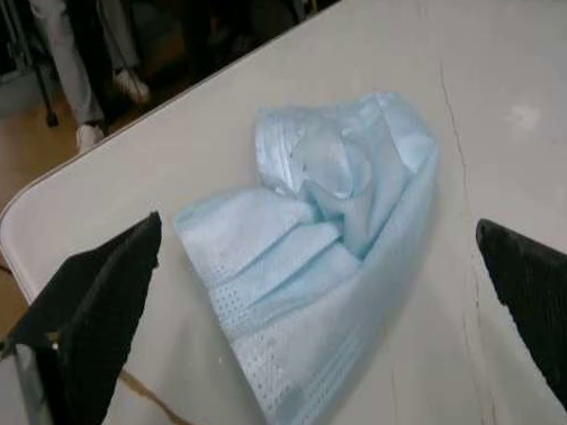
camera to pixel <200, 372> distance pls
12.0 centimetres.
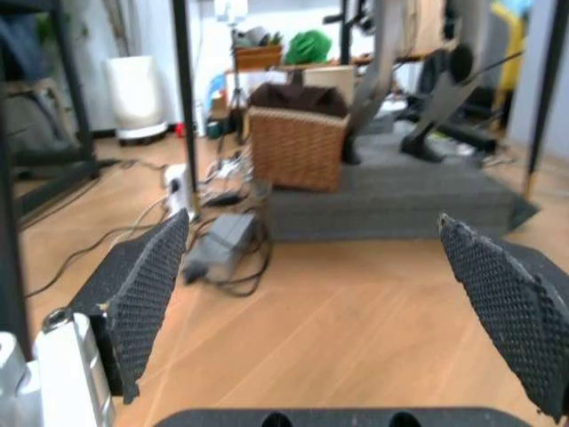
camera to the wicker basket near <298, 141> distance pls
92.5 centimetres.
